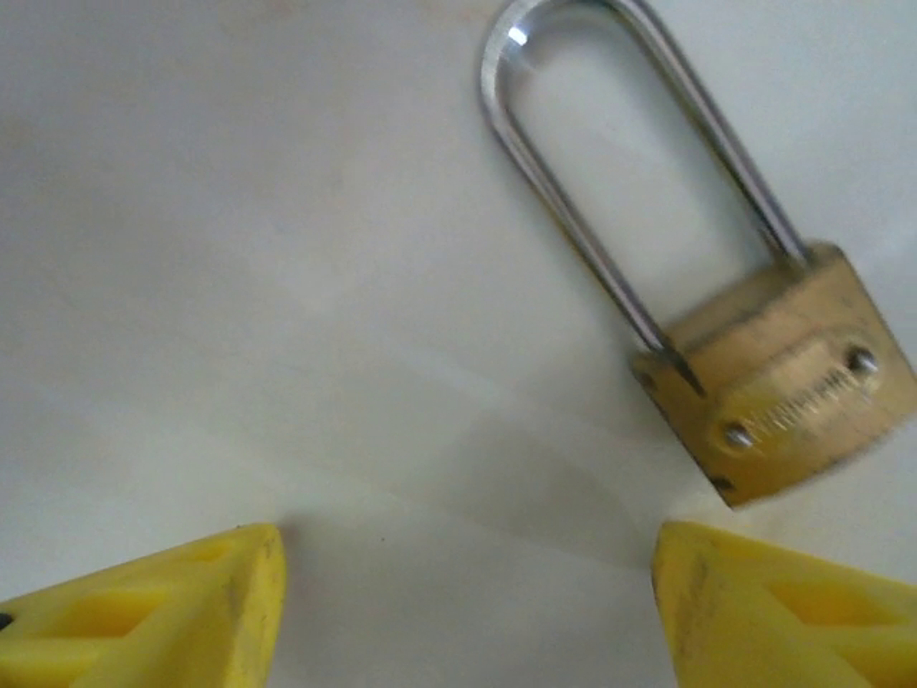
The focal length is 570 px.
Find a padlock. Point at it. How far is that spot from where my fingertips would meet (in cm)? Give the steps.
Where the fingertips would meet: at (468, 553), depth: about 9.4 cm
Padlock: at (784, 376), depth: about 7.4 cm
Ahead = object depth - fingertip depth = 7.4 - 9.4 = -2.0 cm
Right of the fingertips: about 4.2 cm
Down from the fingertips: about -3.0 cm
Distance = sqrt(ahead^2 + right^2 + down^2) = sqrt((-2.0)^2 + 4.2^2 + (-3.0)^2) = 5.5 cm
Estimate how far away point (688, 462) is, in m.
0.089
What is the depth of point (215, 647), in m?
0.071
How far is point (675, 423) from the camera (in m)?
0.078
